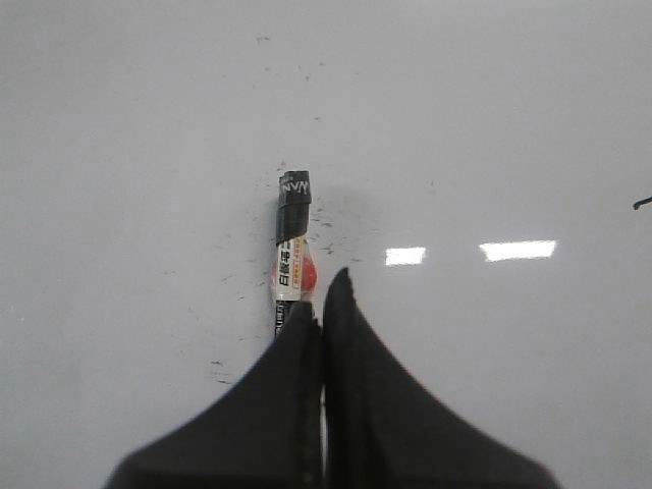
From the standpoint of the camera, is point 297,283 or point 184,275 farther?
point 184,275

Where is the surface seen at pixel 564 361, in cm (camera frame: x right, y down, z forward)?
(14.8, 8.7, 31.4)

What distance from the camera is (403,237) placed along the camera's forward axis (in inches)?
13.02

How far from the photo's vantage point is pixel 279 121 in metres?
0.346

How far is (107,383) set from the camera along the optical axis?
328 mm

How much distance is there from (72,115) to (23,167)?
5.0cm

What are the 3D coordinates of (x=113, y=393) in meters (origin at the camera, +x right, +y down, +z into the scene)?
(-0.139, 0.112, 0.327)

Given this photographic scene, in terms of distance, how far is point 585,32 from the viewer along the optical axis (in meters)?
0.340

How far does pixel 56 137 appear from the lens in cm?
35.6

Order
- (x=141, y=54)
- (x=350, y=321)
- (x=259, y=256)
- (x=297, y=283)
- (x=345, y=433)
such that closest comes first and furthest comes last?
(x=345, y=433)
(x=350, y=321)
(x=297, y=283)
(x=259, y=256)
(x=141, y=54)

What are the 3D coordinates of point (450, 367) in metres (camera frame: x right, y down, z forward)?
(0.078, 0.092, 0.318)

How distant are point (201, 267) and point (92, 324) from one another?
0.265 ft

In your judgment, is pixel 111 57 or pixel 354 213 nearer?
pixel 354 213

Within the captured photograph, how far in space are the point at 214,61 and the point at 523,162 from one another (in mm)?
223

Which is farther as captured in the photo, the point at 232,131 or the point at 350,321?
the point at 232,131

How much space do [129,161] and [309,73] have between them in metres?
0.139

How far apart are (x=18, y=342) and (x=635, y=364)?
0.396 metres

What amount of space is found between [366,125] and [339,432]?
275mm

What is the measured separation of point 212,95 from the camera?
352mm

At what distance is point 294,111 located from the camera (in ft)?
1.136

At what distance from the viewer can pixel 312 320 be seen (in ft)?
0.378

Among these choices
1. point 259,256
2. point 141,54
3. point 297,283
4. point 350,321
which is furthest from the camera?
point 141,54

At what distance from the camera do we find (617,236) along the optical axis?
0.322m
